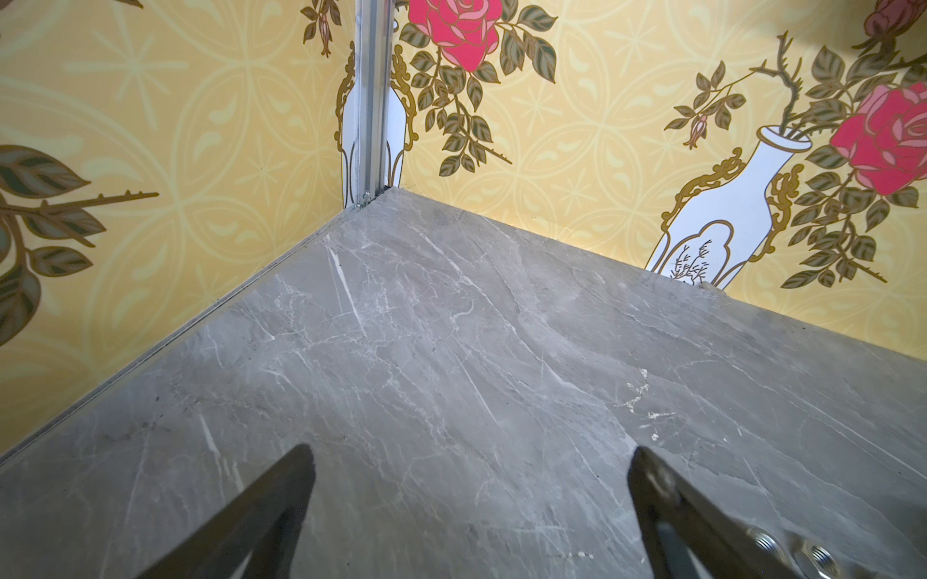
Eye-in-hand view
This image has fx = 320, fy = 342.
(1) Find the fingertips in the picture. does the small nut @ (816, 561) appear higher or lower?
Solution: lower
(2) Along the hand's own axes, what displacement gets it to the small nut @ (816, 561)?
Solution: 8.8 inches to the right, 6.1 inches down, 1.8 inches forward
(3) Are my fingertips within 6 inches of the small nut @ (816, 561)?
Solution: no
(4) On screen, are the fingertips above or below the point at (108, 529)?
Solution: above
